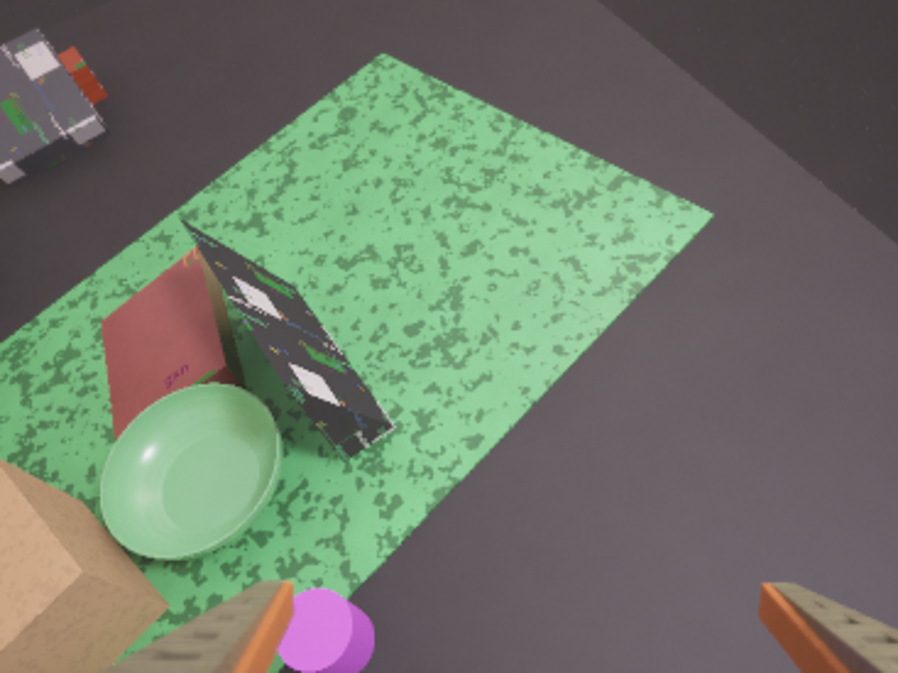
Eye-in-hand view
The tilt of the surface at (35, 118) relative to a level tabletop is 30°.
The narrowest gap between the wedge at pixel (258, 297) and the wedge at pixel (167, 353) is 1.2cm.
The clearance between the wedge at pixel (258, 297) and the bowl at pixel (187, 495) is 1.6cm.
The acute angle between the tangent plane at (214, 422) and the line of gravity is 58°.
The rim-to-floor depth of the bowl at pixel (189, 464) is 2.2cm.
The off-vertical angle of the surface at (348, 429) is 0°.
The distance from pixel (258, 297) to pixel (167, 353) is 8.3cm.
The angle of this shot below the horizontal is 54°.
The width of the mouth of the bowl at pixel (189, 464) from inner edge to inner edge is 9.1cm.
